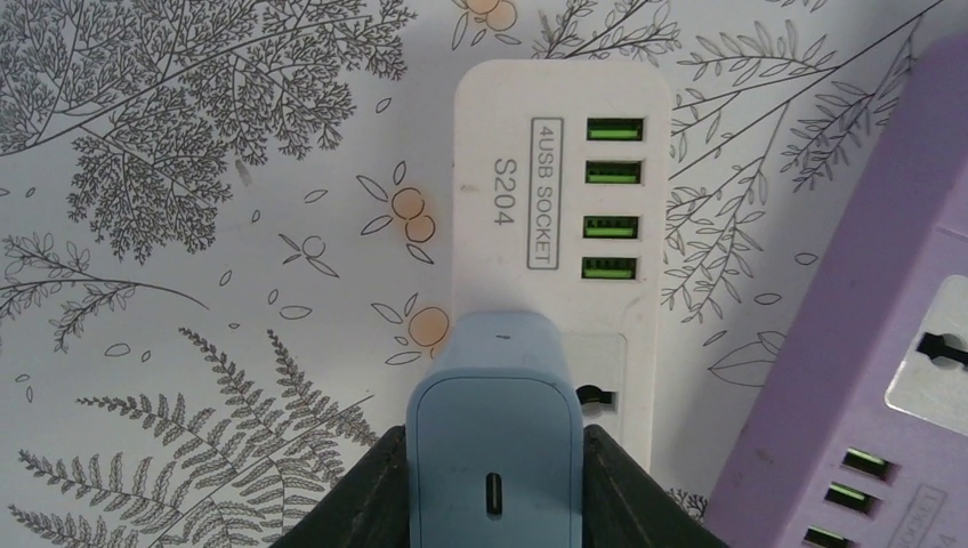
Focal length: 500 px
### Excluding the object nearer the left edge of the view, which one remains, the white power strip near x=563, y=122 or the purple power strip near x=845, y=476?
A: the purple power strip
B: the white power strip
A: the purple power strip

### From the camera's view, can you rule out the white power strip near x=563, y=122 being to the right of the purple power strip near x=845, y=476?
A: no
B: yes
B: yes

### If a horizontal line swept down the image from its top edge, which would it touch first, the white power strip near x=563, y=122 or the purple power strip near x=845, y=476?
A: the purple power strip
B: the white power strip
B: the white power strip

